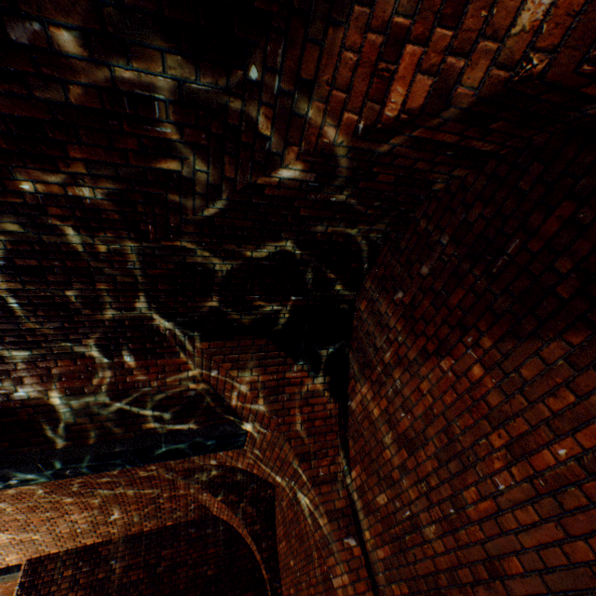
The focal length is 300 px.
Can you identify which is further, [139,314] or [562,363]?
[139,314]

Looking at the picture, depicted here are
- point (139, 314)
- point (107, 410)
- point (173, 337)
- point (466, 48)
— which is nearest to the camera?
point (466, 48)

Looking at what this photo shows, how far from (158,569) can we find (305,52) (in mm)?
9039

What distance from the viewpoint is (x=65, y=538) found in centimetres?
608

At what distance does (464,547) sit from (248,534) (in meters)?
6.26

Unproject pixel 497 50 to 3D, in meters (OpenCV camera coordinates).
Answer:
(0.77, -0.95, 1.15)

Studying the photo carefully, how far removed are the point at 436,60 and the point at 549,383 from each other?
5.45ft

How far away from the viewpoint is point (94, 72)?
146cm

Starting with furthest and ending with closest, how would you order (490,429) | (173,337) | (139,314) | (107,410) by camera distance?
(107,410), (173,337), (139,314), (490,429)

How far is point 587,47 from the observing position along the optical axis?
1003mm

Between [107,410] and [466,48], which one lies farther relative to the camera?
[107,410]

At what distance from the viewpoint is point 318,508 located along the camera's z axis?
11.9 feet

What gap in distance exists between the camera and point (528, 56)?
110cm

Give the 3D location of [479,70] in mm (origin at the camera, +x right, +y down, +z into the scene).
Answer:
(731, -919, 1203)

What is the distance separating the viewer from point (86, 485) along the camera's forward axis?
5.06 meters

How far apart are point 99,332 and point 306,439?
260cm

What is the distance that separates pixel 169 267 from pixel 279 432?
2359mm

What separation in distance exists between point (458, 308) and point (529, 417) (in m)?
0.75

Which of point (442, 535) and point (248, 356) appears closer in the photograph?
point (442, 535)

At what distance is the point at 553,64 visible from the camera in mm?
1068

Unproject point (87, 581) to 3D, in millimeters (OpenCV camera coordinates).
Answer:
(-4244, 5706, 5996)

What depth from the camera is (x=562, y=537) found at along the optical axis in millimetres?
1522

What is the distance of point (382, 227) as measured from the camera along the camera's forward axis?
2.65 metres
